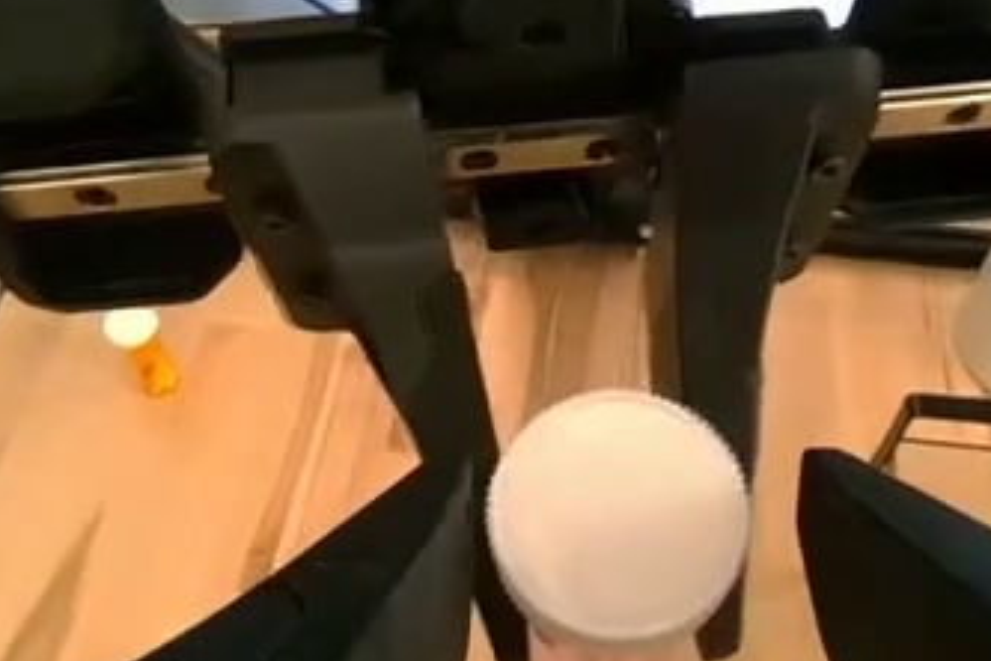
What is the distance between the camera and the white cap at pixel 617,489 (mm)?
105
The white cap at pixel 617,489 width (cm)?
2.9
